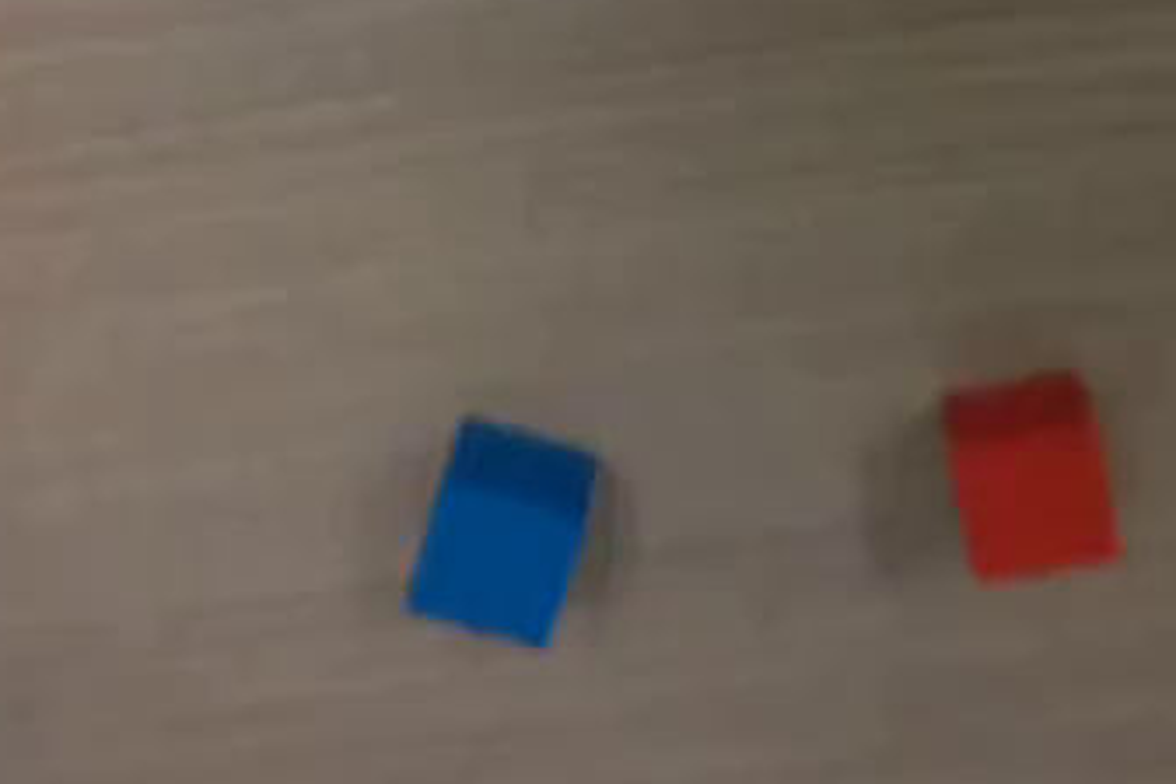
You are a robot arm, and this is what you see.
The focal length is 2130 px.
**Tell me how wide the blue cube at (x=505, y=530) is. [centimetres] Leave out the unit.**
2.5

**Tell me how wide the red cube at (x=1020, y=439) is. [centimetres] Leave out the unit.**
2.4

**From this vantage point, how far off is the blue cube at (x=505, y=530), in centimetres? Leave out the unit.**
35.3

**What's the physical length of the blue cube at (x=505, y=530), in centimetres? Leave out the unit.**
3.7

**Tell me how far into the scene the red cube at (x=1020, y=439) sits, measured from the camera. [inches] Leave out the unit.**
13.8

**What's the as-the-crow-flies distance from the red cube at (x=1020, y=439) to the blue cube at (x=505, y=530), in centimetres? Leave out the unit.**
8.6

